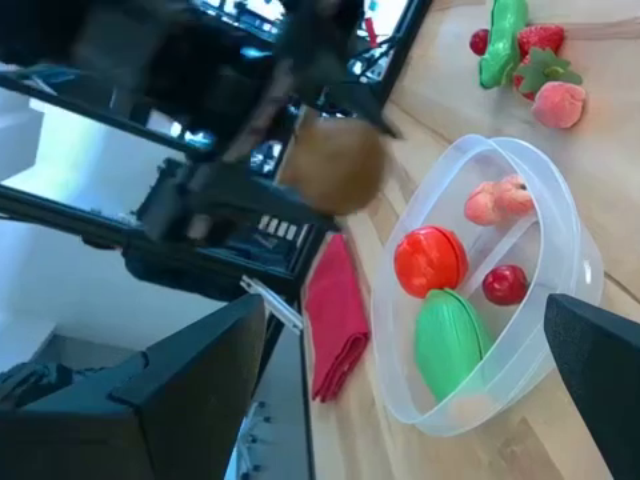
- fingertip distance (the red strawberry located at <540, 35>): 28.6 centimeters
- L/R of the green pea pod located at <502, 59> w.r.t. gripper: right
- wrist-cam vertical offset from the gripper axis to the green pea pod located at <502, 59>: 6.7 centimeters up
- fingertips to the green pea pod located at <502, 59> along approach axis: 28.4 centimeters
